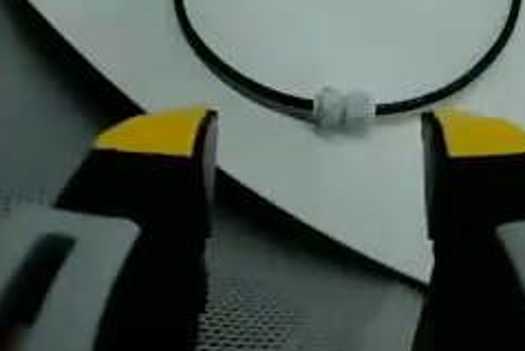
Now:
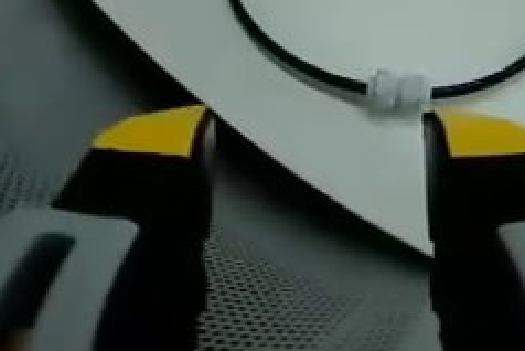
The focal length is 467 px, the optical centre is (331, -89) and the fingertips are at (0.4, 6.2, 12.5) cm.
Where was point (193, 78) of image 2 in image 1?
[145, 97]
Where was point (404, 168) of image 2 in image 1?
[356, 180]
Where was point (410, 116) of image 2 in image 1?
[358, 131]
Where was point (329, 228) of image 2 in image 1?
[282, 239]
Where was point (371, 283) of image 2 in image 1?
[323, 293]
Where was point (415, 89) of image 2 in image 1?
[360, 106]
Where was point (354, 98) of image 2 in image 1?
[300, 114]
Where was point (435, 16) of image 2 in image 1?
[378, 36]
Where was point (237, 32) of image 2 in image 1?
[186, 52]
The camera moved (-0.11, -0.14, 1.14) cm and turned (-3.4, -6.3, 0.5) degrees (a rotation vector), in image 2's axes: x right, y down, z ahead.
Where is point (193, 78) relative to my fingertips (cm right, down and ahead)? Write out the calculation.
Same point in image 1: (145, 97)
Lens distortion: too large to triangulate
Estimated depth ~ 25.3 cm
Right of the camera ~ -8.1 cm
Down from the camera ~ 9.8 cm
Offset = (right, down, depth) - fingertips = (-8.1, 9.8, 25.3) - (0.4, 6.2, 12.5) = (-8.5, 3.6, 12.8) cm
Between the fingers? no
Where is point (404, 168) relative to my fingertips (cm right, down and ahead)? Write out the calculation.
Same point in image 1: (356, 180)
Lens distortion: too large to triangulate
Estimated depth ~ 20.3 cm
Right of the camera ~ 3.6 cm
Down from the camera ~ 12.7 cm
Offset = (right, down, depth) - fingertips = (3.6, 12.7, 20.3) - (0.4, 6.2, 12.5) = (3.2, 6.5, 7.8) cm
Between the fingers? no
